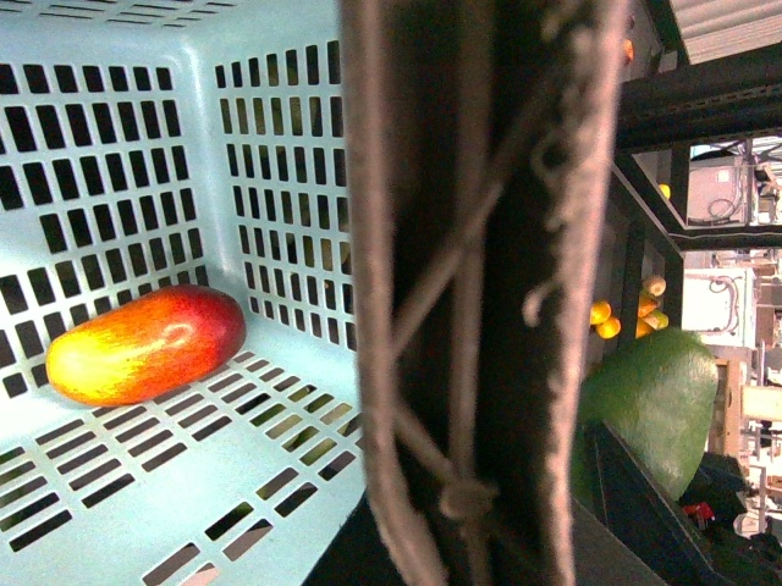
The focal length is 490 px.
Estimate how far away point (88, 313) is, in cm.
28.5
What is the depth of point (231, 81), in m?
0.281
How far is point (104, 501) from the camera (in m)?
0.234
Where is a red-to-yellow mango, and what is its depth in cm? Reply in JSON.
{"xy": [143, 344], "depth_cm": 27.3}
